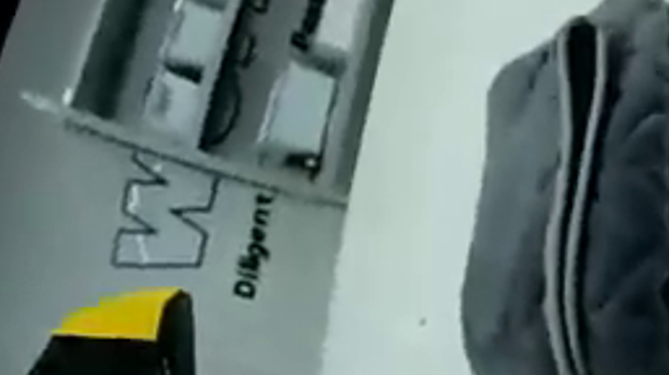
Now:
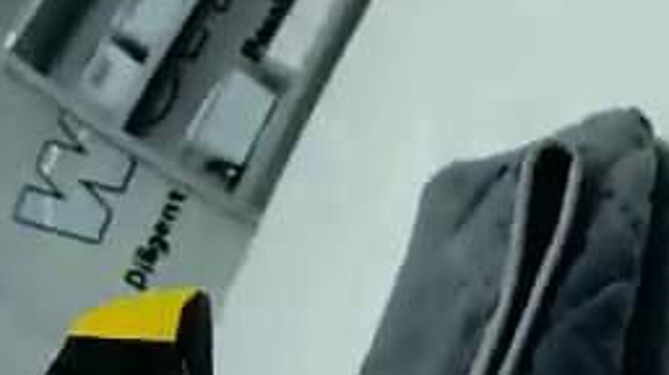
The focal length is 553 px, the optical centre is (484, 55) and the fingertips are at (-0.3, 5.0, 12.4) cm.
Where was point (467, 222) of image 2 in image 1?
[526, 107]
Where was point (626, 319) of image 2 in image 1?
[667, 146]
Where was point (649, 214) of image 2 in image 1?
out of view
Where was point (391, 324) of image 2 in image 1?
[485, 205]
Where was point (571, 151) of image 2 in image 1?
[595, 24]
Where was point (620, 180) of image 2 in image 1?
[641, 39]
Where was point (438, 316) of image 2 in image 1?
[519, 184]
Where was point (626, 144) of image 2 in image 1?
[640, 10]
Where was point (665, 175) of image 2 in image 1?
out of view
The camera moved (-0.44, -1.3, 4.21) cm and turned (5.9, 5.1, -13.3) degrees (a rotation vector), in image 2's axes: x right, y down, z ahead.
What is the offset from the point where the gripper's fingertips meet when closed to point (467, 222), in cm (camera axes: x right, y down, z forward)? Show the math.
Match in image 1: (526, 107)
Lens distortion: too large to triangulate
Estimated depth ≈ 18.9 cm
Right of the camera ≈ -0.6 cm
Down from the camera ≈ 5.9 cm
From the fingertips = (right, down, depth) − fingertips = (-0.6, 5.9, 18.9) − (-0.3, 5.0, 12.4) = (-0.3, 0.9, 6.5) cm
Between the fingers? no
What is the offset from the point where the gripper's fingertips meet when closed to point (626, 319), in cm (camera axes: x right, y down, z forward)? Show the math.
Match in image 1: (667, 146)
Lens distortion: too large to triangulate
Estimated depth ≈ 14.3 cm
Right of the camera ≈ 4.1 cm
Down from the camera ≈ 7.6 cm
From the fingertips = (right, down, depth) − fingertips = (4.1, 7.6, 14.3) − (-0.3, 5.0, 12.4) = (4.4, 2.6, 1.9) cm
Between the fingers? no
